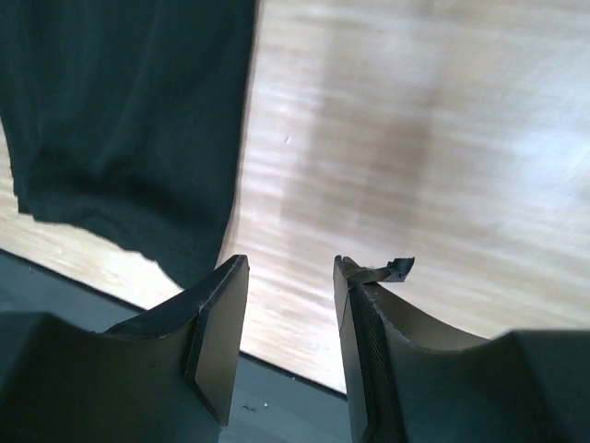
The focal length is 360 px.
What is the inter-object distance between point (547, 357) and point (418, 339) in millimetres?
40

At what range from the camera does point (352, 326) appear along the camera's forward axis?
0.105m

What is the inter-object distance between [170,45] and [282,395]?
21.7 centimetres

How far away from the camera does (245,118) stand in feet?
0.548

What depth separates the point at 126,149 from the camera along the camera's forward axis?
197 mm

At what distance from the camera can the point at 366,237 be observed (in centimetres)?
17.1

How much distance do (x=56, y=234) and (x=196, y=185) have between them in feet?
0.477

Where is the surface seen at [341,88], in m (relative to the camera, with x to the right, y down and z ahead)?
(0.018, -0.054, 0.146)

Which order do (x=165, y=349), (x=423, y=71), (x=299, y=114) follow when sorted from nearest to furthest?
(x=165, y=349)
(x=423, y=71)
(x=299, y=114)

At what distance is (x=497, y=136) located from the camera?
13.3cm

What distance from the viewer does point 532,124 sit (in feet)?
0.418

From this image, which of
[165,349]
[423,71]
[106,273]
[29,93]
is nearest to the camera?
[165,349]

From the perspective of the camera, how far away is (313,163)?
164 millimetres

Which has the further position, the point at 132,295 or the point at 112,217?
the point at 132,295

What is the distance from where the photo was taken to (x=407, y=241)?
164mm

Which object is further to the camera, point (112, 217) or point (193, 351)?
point (112, 217)

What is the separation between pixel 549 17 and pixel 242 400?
0.888 ft

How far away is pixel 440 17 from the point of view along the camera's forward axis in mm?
124

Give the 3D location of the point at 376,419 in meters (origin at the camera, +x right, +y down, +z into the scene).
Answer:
(0.018, 0.044, 0.080)

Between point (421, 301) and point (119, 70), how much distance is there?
0.188 metres

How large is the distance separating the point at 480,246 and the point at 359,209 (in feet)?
0.177

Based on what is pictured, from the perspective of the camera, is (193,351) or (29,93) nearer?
(193,351)

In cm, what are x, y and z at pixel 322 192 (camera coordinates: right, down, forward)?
(1.2, -1.3, 16.9)
